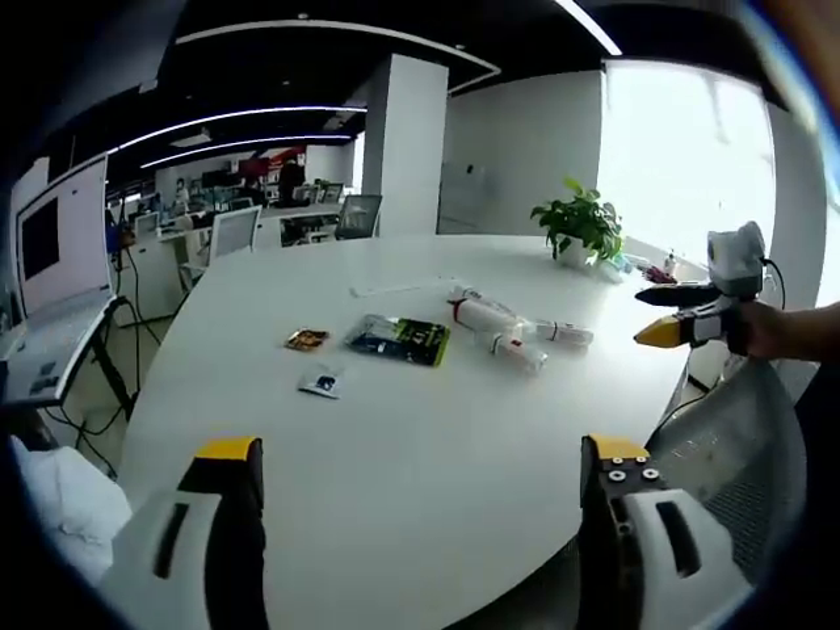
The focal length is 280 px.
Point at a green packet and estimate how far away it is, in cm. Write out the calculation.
Position in the image: (395, 337)
Edge pixels: (352, 330), (445, 347)
Apparent span = √((445 - 352)² + (347 - 330)²) = 95 px
Real span ≈ 16.0 cm
Distance from the camera = focal length × real span / apparent span = 280 × 16.0 / 95 = 47.2 cm
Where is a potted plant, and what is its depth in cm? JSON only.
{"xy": [582, 226], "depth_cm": 89.8}
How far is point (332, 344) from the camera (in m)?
0.424
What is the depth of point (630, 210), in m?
1.828
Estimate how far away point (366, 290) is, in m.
0.629
